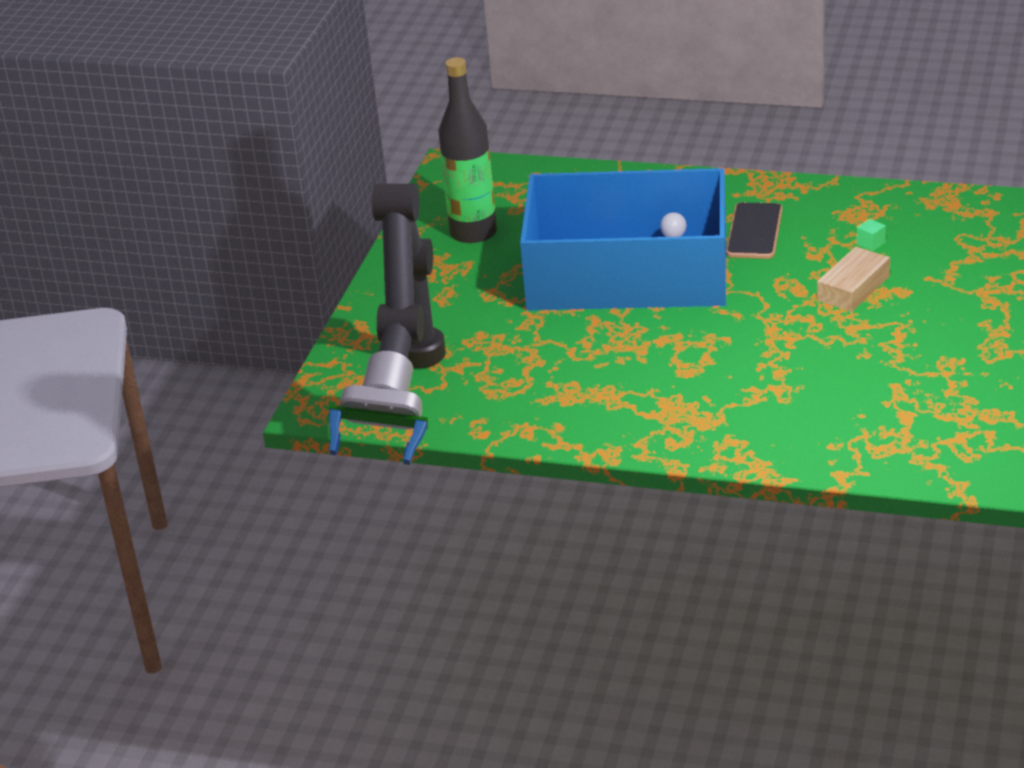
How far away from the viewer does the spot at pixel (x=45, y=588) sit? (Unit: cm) Around 384 centimetres.
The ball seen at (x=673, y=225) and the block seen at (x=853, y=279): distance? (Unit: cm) I get 29 centimetres.
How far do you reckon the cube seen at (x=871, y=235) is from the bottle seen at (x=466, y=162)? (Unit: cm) I get 63 centimetres.
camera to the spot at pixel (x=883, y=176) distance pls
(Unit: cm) 474 centimetres.
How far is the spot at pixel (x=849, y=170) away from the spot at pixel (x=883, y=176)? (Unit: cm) Straight line: 8 centimetres.
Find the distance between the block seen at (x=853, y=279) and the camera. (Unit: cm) About 324 centimetres.
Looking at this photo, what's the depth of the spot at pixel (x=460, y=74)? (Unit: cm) About 332 centimetres from the camera.
